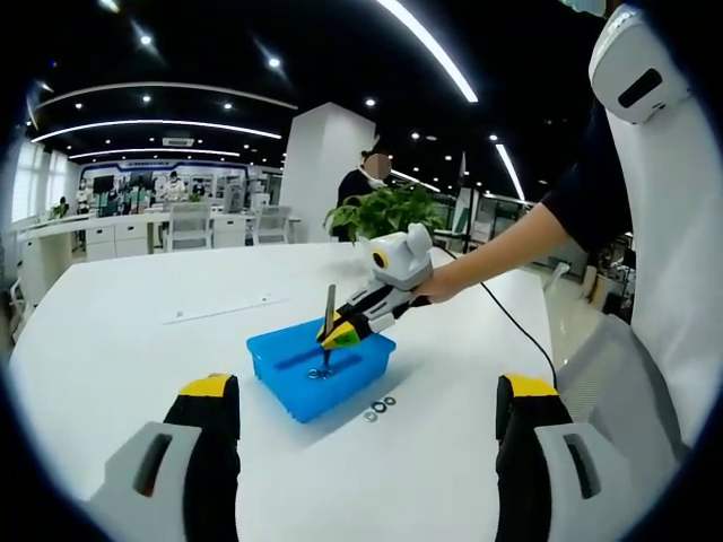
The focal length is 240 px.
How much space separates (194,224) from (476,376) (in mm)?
2508

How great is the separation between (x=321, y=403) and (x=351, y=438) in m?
0.050

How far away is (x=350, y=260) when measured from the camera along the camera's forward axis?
39.96 inches

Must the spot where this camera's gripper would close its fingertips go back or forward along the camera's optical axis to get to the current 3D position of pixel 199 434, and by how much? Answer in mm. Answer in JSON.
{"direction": "back", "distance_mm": 66}

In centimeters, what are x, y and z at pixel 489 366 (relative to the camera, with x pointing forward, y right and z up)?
(35.5, 21.6, -16.6)

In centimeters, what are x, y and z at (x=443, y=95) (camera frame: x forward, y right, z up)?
(259.7, 110.0, 253.0)

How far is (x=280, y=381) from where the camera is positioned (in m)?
0.211

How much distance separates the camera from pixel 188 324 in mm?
334

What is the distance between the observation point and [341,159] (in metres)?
3.305

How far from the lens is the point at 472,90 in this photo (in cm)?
187.2

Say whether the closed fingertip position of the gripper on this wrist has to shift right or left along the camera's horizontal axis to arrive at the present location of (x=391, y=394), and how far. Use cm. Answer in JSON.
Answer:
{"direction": "right", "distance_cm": 2.9}

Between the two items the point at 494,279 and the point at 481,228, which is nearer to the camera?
the point at 494,279

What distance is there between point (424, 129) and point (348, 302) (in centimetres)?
440.9

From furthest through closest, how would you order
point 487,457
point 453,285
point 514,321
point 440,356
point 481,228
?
1. point 481,228
2. point 514,321
3. point 440,356
4. point 453,285
5. point 487,457

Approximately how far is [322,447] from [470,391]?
0.222 metres

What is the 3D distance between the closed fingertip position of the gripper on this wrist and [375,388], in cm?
19.9

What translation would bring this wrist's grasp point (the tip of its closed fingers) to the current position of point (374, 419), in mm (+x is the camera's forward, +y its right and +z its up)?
(119, 6, -110)

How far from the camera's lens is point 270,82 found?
8.101 feet

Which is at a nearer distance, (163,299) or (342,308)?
(342,308)

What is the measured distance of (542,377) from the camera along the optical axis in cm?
31.4

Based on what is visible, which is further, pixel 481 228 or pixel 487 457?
pixel 481 228

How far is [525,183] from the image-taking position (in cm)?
444.7

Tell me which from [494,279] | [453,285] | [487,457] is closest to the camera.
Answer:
[487,457]

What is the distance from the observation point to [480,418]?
0.237 m

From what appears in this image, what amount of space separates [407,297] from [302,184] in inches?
134.71

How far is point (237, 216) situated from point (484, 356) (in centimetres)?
269.4

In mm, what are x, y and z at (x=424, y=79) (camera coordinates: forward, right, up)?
(2321, 760, 2541)
